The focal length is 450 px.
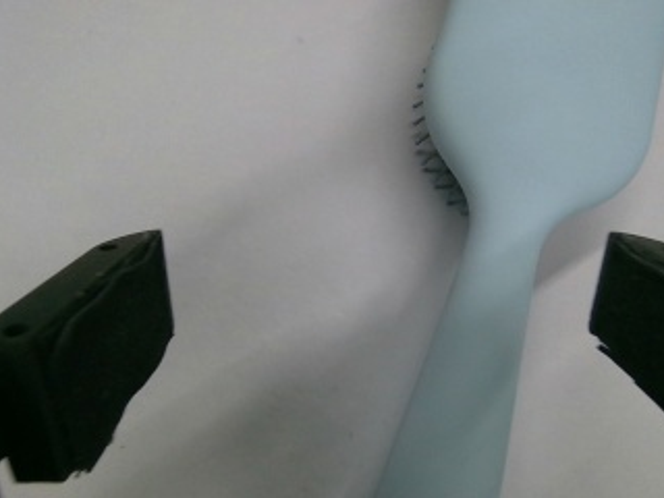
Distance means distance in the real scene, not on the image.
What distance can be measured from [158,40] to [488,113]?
12.1 cm

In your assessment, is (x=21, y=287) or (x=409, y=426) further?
(x=21, y=287)

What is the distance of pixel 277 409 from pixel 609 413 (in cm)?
10.2

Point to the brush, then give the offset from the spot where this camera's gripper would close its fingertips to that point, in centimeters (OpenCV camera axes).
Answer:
[526, 187], offset (3.9, -2.4, 1.1)

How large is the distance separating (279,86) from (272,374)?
4.00 inches

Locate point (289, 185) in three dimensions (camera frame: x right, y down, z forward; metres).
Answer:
(-0.014, -0.021, 0.152)

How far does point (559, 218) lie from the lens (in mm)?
125

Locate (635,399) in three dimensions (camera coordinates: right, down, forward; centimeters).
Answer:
(9.7, 4.8, 13.8)

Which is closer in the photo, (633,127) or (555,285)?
(633,127)

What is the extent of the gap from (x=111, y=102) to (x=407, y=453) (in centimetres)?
14.5

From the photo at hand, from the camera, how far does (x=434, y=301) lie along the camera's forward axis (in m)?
0.14

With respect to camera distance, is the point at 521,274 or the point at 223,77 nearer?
the point at 521,274

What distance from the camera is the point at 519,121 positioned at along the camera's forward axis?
125 mm

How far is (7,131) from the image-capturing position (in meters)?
0.15

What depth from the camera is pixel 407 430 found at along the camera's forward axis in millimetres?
109

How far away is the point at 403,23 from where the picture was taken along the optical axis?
0.18m

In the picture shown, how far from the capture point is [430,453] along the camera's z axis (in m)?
0.10

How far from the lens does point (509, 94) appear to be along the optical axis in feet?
0.42
